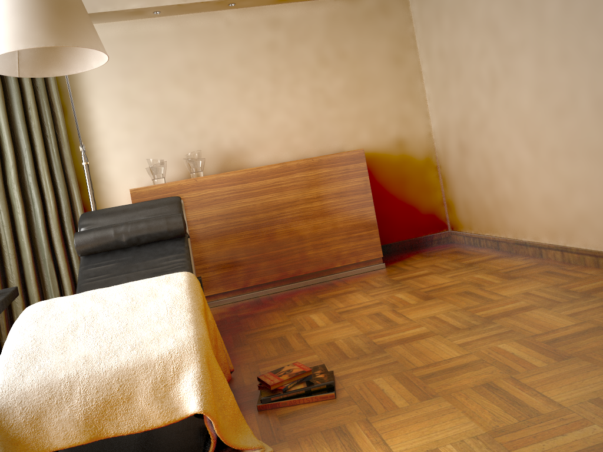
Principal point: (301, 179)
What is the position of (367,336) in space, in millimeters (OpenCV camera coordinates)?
(306, 729, 2402)

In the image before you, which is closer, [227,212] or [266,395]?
[266,395]

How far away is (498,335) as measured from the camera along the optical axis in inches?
84.1

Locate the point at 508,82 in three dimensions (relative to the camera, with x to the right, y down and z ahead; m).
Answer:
(1.32, -0.62, 3.32)

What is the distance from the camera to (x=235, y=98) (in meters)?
4.07

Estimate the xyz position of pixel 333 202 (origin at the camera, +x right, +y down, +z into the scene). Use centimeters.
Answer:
(23, 17, 376)

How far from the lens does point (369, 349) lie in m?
2.24

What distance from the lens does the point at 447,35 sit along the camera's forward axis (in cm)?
392

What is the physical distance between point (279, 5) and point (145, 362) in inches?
130

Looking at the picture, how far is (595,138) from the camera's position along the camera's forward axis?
271 centimetres

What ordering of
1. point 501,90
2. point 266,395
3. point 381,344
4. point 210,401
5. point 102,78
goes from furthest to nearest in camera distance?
point 102,78, point 501,90, point 381,344, point 266,395, point 210,401

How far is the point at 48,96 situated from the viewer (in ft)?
11.8

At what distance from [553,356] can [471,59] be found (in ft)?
7.79

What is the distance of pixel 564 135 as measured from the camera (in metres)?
2.93

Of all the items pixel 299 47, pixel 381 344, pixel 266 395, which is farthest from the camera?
pixel 299 47

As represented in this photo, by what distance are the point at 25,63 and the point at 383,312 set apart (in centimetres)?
207

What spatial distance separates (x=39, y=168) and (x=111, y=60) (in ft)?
3.23

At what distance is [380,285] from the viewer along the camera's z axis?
10.9 feet

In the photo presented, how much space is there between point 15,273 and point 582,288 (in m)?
3.23

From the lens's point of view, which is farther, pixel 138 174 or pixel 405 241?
pixel 405 241

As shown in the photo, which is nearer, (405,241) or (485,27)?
(485,27)

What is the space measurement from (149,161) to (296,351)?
185 cm

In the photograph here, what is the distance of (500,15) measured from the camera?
3.28 meters
